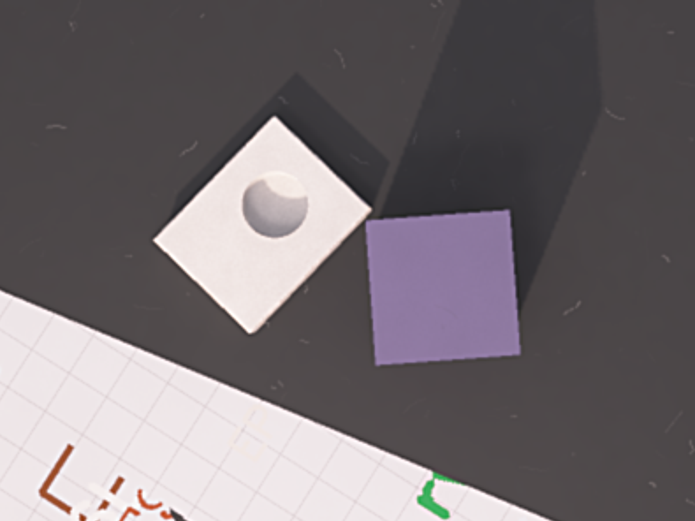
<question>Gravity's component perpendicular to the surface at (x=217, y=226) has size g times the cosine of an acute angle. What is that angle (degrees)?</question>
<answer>0 deg</answer>
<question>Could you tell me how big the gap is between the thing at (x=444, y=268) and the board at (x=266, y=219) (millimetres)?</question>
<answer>6 millimeters</answer>
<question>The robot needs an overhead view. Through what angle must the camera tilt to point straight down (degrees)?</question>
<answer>5 deg</answer>
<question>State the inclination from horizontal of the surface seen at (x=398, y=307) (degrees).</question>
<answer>0 deg</answer>
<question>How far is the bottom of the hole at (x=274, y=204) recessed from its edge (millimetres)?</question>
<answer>8 millimeters</answer>
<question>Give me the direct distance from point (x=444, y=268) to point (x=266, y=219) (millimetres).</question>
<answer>80 millimeters</answer>
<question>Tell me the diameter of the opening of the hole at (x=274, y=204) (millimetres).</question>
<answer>24 millimeters</answer>
